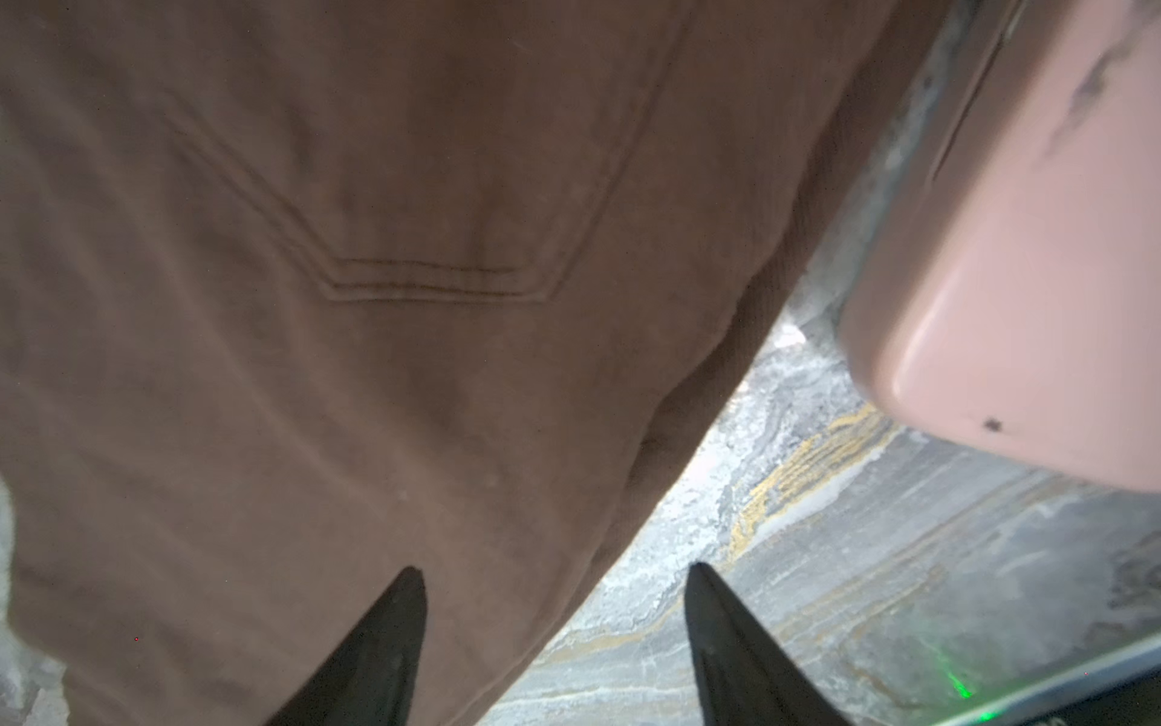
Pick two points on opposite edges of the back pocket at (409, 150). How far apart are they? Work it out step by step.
Actual size ≈ 10.0 cm
Edges: (198, 150), (628, 150)
Size in pixels = 628 - 198 = 430 px
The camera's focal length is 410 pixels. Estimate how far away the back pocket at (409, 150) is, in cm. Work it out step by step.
Depth = focal length * actual size / size in pixels = 410 * 10.0 / 430 = 9.5 cm
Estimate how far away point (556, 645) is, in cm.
17.6
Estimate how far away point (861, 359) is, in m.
0.088
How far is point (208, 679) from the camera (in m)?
0.193
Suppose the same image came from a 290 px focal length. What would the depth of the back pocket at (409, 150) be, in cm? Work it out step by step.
Depth = focal length * actual size / size in pixels = 290 * 10.0 / 430 = 6.7 cm
